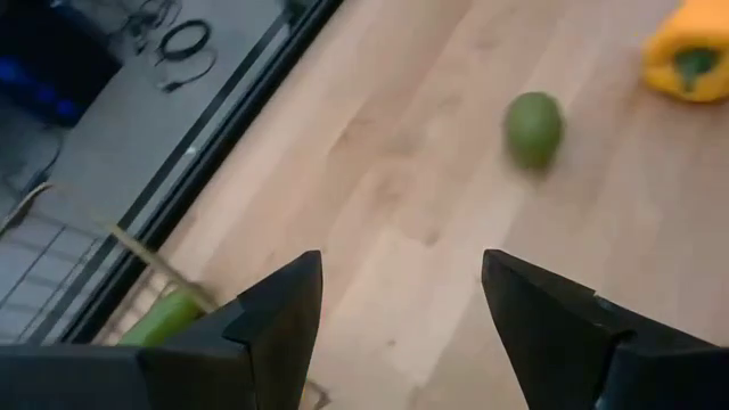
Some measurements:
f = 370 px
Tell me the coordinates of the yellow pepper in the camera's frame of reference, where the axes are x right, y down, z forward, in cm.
(23.2, -11.6, 26.5)

